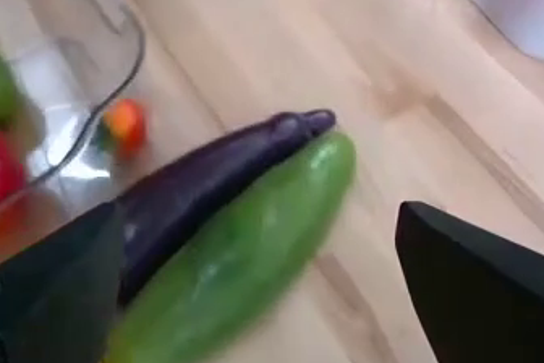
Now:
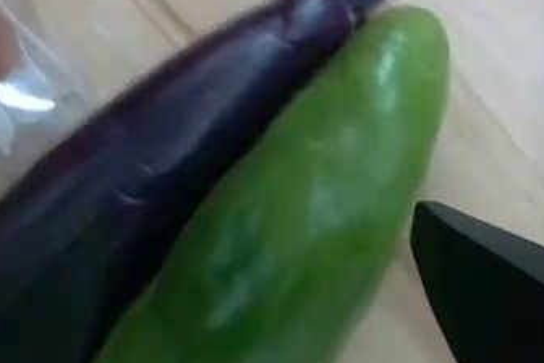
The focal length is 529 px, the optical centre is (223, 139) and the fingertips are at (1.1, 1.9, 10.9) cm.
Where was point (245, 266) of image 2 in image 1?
[229, 245]
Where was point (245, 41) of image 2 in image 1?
[248, 138]
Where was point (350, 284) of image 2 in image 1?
[278, 266]
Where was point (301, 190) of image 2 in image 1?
[261, 213]
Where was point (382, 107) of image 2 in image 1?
[312, 179]
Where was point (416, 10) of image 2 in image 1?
[343, 135]
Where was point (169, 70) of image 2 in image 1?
[209, 147]
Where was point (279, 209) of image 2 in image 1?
[248, 221]
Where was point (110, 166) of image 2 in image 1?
[175, 188]
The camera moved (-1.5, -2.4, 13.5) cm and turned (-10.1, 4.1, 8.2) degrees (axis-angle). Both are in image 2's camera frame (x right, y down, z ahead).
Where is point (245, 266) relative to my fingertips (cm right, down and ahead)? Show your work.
Match in image 1: (229, 245)
Lens distortion: small
With the camera's turn undone = (229, 245) rotated by (10.1, -4.1, -8.2) degrees = (200, 151)
Shift in y = 151 - 266 = -115 px
Pixels from centre = 151 - 139 = 12 px
Depth = (focal length × move down - pixels from centre × move ahead) / shift = (529 × (-2.4) - 12 × 13.5) / (-115) = (-1269.6 - 162) / (-115) = -1431.6 / (-115) = 12.4 cm
Right of the camera = (x - centre x) × depth / focal length = (245 - 223) × 12.4 / 529 = 0.5 cm
Down from the camera = (y - centre y) × depth / focal length = (266 - 139) × 12.4 / 529 = 3.0 cm
Offset = (right, down, depth) - fingertips = (0.5, 3.0, 12.4) - (1.1, 1.9, 10.9) = (-0.6, 1.1, 1.5) cm
Between the fingers? maybe
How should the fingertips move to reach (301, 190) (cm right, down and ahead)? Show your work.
Match in image 1: (261, 213)
Lens distortion: small
With the camera's turn undone = (261, 213) rotated by (10.1, -4.1, -8.2) degrees = (226, 116)
Shift in x = 226 - 301 = -75 px
Pixels from centre = 226 - 223 = 3 px
Depth = (focal length × move right - pixels from centre × move ahead) / shift = (529 × (-1.5) - 3 × 13.5) / (-75) = (-793.5 - 40.5) / (-75) = -834 / (-75) = 11.1 cm
Right of the camera = (x - centre x) × depth / focal length = (301 - 223) × 11.1 / 529 = 1.6 cm
Down from the camera = (y - centre y) × depth / focal length = (190 - 139) × 11.1 / 529 = 1.1 cm
Offset = (right, down, depth) - fingertips = (1.6, 1.1, 11.1) - (1.1, 1.9, 10.9) = (0.5, -0.8, 0.2) cm
Between the fingers? yes
